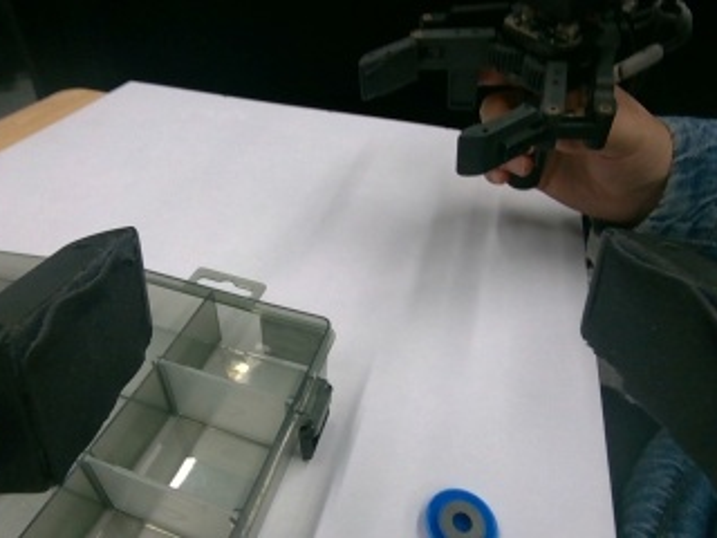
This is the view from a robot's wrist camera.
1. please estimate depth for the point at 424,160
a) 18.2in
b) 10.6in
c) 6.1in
a
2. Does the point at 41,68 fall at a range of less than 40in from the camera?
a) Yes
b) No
b
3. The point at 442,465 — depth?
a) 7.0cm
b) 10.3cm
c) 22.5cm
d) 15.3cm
c
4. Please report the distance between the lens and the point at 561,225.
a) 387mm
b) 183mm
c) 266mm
a
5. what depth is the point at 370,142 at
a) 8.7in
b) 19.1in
b
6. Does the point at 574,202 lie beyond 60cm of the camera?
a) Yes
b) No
b
